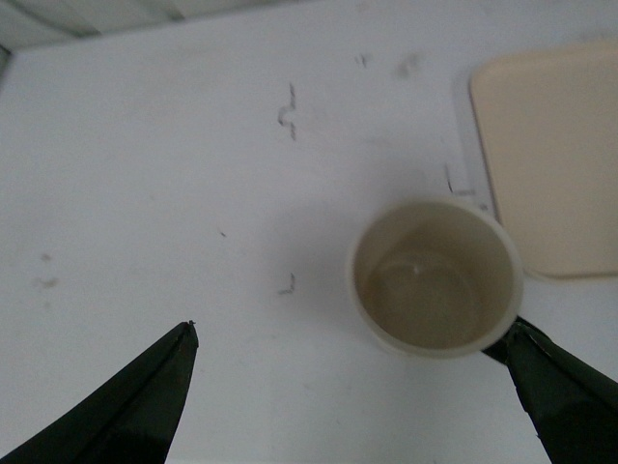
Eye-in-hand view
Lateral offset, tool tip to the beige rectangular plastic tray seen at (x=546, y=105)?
203 millimetres to the right

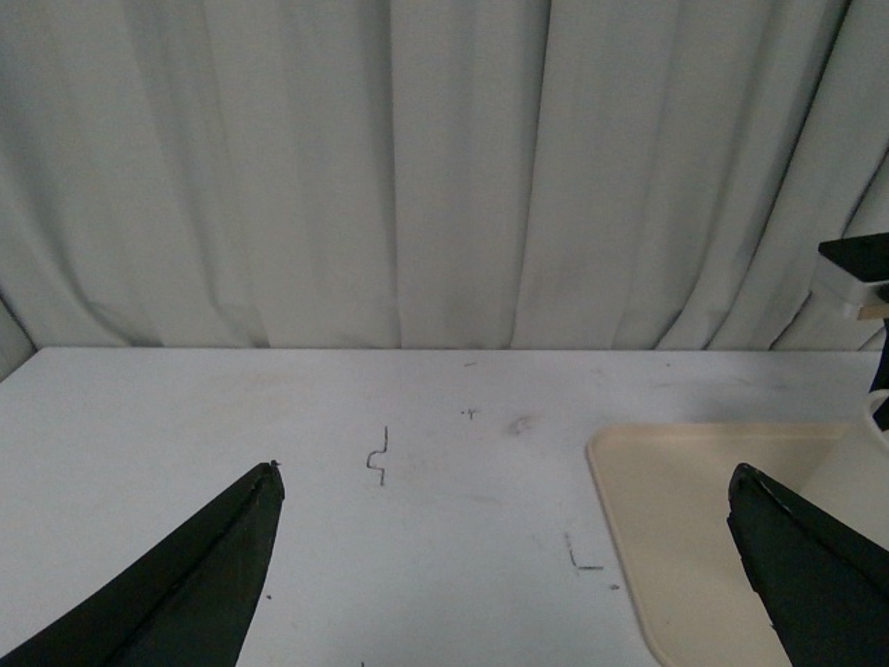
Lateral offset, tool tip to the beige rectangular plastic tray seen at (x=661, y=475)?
168 millimetres to the right

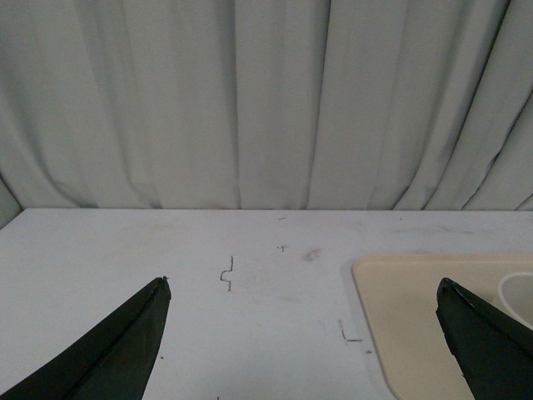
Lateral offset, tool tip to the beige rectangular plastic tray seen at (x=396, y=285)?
169 millimetres to the right

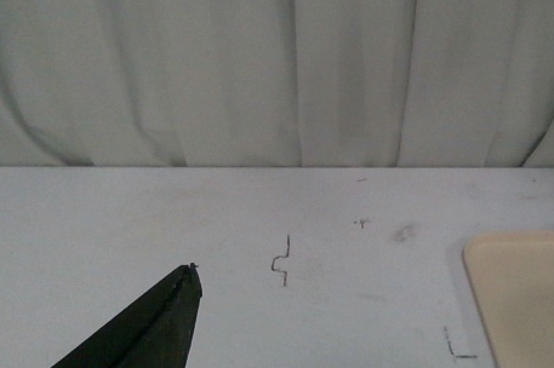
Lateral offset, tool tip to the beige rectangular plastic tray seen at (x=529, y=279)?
166 millimetres to the right

